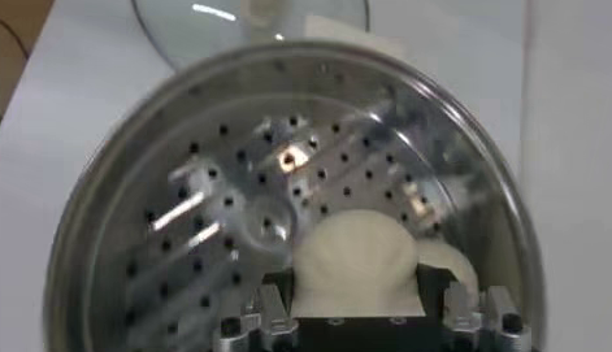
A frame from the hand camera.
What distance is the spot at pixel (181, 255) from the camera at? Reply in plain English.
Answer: As far as I can tell, the spot at pixel (181, 255) is 29.2 cm from the camera.
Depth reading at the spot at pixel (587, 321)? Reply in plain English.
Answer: The distance from the camera to the spot at pixel (587, 321) is 45.5 cm.
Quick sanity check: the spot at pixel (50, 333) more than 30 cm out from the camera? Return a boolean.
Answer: false
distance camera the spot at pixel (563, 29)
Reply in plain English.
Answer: The spot at pixel (563, 29) has a depth from the camera of 58.8 cm.
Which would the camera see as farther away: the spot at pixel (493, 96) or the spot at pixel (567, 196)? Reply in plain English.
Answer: Looking at the spot at pixel (493, 96) and the spot at pixel (567, 196), the one further back is the spot at pixel (493, 96).
